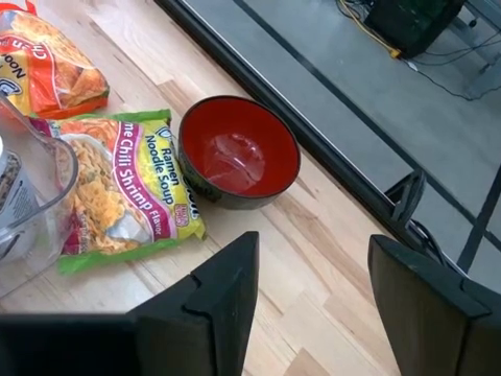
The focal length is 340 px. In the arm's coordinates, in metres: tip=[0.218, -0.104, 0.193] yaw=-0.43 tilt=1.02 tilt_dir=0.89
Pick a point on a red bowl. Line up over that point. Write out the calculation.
Red bowl: at (237, 151)
Where the gripper would land: (196, 352)
Gap right in the image ≈ 0.006 m
Gap up in the image ≈ 0.177 m
Image right, in the arm's axes = (cos(yaw), sin(yaw)) = (cos(-0.43), sin(-0.43)) = (0.909, -0.417)
Image up, in the arm's axes = (-sin(yaw), cos(yaw)) = (0.417, 0.909)
Move = gap right * image right + gap up * image up = 0.006 * (0.909, -0.417) + 0.177 * (0.417, 0.909) = (0.079, 0.158) m
Goal = tip + move = (0.218, -0.104) + (0.079, 0.158) = (0.297, 0.054) m
Length of the move = sqrt(0.079^2 + 0.158^2) = 0.177 m
Lined up before moving (within 0.02 m)? 0.177 >= 0.02, so no
